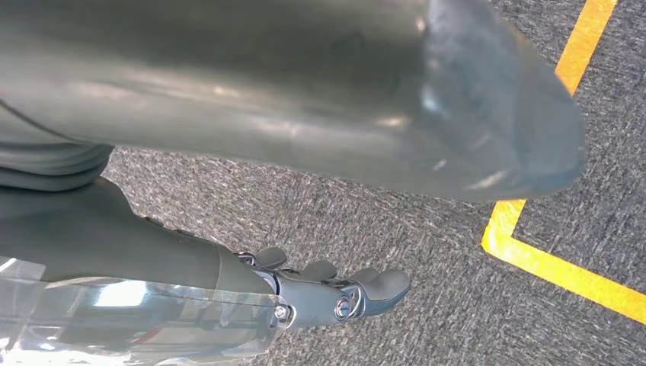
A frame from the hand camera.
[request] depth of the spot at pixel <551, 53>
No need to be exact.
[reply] About 75 cm
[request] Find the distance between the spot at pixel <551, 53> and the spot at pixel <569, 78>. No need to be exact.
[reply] About 7 cm
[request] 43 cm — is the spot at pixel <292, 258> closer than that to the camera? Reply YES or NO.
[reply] NO
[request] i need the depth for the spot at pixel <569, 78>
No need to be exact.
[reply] About 74 cm
